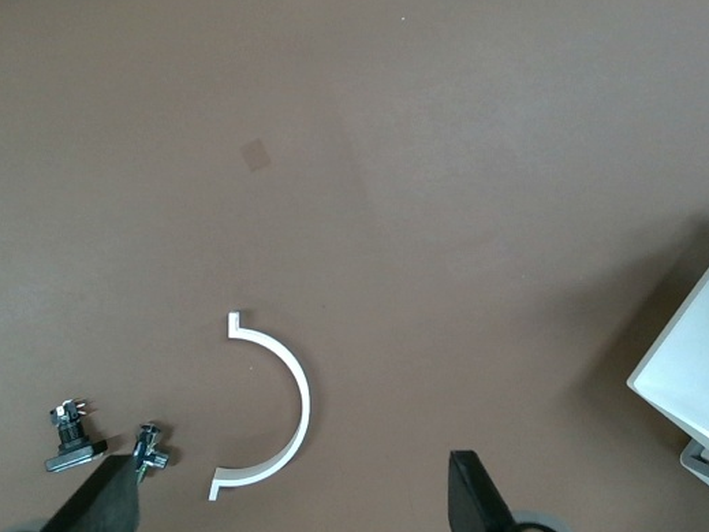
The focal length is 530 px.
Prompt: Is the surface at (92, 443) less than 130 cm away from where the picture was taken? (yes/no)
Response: Yes.

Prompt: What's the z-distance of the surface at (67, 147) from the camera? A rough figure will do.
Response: 54 cm.

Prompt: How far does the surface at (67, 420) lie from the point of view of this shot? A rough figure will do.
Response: 53 cm.

